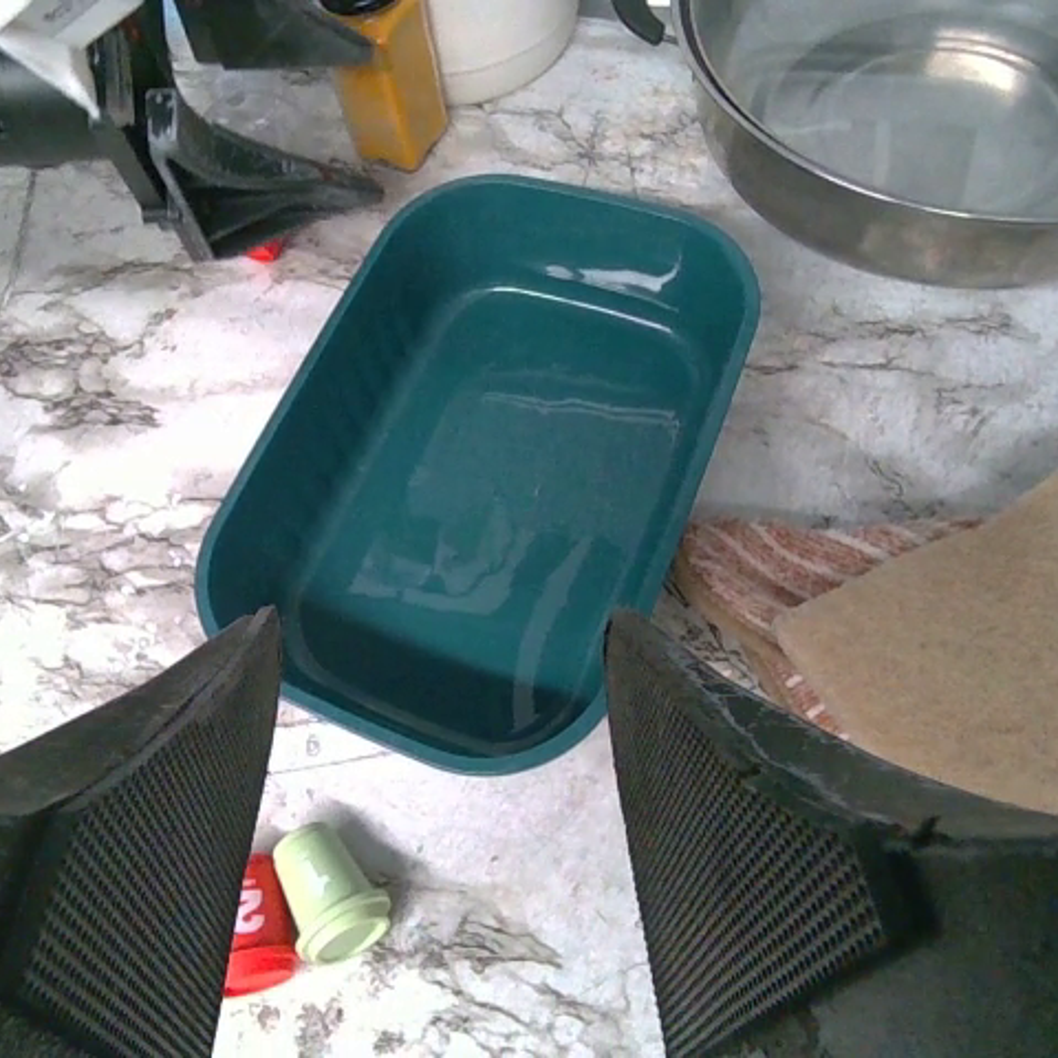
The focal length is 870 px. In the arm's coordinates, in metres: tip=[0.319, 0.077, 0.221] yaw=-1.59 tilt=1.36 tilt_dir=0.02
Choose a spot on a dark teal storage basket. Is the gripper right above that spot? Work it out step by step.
Dark teal storage basket: pixel (472, 474)
Going straight down, the gripper lands at: (526, 828)
Offset right in the image ≈ -0.019 m
Offset up in the image ≈ 0.153 m
Image right, in the arm's axes = (cos(yaw), sin(yaw)) = (cos(-1.59), sin(-1.59)) = (-0.019, -1.000)
Image up, in the arm's axes = (-sin(yaw), cos(yaw)) = (1.000, -0.019)
Move = offset right · image right + offset up · image up = -0.019 · (-0.019, -1.000) + 0.153 · (1.000, -0.019) = (0.153, 0.016) m
Goal = tip + move = (0.319, 0.077) + (0.153, 0.016) = (0.472, 0.093) m
Length of the move = √(0.153² + 0.016²) = 0.154 m
Lined up (within 0.02 m)? 0.154 ≥ 0.02, so no
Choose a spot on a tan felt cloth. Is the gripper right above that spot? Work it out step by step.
Tan felt cloth: pixel (986, 660)
Going straight down, the gripper lands at: (526, 828)
Offset right in the image ≈ 0.154 m
Offset up in the image ≈ 0.040 m
Image right, in the arm's axes = (cos(yaw), sin(yaw)) = (cos(-1.59), sin(-1.59)) = (-0.019, -1.000)
Image up, in the arm's axes = (-sin(yaw), cos(yaw)) = (1.000, -0.019)
Move = offset right · image right + offset up · image up = 0.154 · (-0.019, -1.000) + 0.040 · (1.000, -0.019) = (0.037, -0.155) m
Goal = tip + move = (0.319, 0.077) + (0.037, -0.155) = (0.356, -0.078) m
Length of the move = √(0.037² + (-0.155)²) = 0.159 m
Lined up (within 0.02 m)? 0.159 ≥ 0.02, so no
